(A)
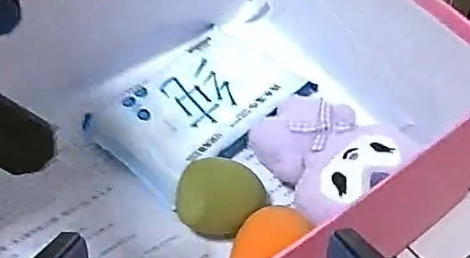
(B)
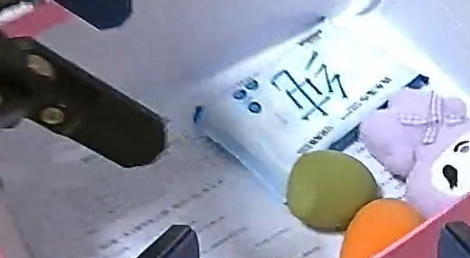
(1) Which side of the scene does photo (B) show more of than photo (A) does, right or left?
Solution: left
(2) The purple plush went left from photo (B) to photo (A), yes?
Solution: yes
